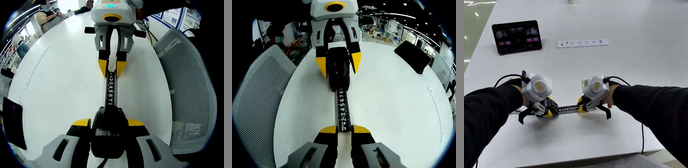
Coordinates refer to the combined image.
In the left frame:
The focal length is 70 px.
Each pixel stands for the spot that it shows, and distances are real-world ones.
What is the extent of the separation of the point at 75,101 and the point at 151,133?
0.717 feet

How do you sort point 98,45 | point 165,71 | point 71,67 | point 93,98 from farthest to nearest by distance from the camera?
1. point 165,71
2. point 71,67
3. point 93,98
4. point 98,45

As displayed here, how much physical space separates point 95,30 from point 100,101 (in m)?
0.165

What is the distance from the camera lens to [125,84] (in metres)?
0.197

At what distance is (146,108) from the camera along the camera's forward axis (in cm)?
17.3

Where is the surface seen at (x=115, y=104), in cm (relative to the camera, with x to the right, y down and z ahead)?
(1.1, 4.5, 16.9)

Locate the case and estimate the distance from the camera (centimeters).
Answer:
(109, 130), 8.0 centimeters

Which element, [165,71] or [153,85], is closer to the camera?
[153,85]

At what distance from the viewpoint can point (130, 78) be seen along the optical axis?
205 mm

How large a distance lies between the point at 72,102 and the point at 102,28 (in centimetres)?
18.9

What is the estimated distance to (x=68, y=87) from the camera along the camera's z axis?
18.5cm

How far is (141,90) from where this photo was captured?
0.191 meters

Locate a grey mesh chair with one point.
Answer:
[185,88]

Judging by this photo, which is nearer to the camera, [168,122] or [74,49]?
[168,122]

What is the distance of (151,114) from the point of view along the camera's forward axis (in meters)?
0.165

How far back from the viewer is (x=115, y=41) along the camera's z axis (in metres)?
0.277

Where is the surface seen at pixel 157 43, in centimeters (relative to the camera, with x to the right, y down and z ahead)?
(21.7, -19.3, 24.9)

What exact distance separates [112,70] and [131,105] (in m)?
0.111

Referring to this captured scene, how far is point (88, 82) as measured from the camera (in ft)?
0.632
